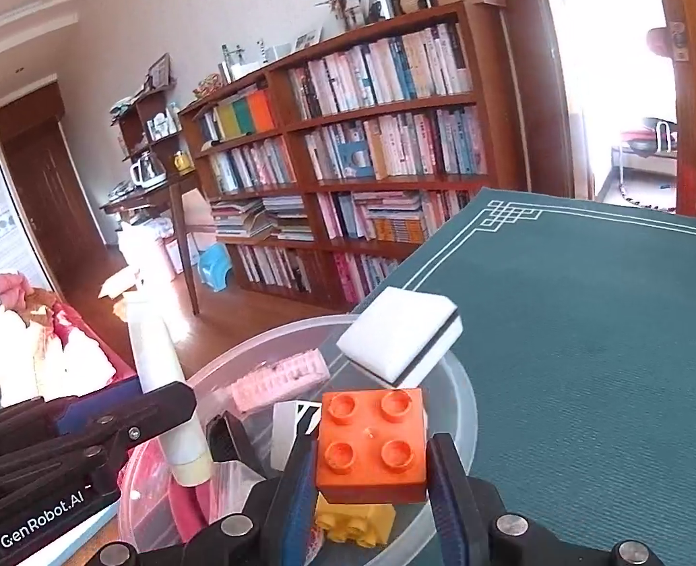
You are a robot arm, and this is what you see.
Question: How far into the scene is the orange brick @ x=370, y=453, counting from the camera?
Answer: As far as I can tell, the orange brick @ x=370, y=453 is 108 mm from the camera.

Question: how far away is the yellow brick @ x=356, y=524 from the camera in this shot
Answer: As far as I can tell, the yellow brick @ x=356, y=524 is 162 mm from the camera.

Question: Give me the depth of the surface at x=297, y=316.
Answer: Looking through the camera, the surface at x=297, y=316 is about 1916 mm away.

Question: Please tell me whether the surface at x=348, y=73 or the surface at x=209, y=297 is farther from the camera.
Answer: Ranking the surface at x=348, y=73 and the surface at x=209, y=297 by depth, the farther comes out as the surface at x=209, y=297.

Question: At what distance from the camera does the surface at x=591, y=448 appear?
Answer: The surface at x=591, y=448 sits 183 mm from the camera.

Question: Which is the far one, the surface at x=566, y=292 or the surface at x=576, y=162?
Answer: Of the surface at x=566, y=292 and the surface at x=576, y=162, the one farther from the camera is the surface at x=576, y=162.

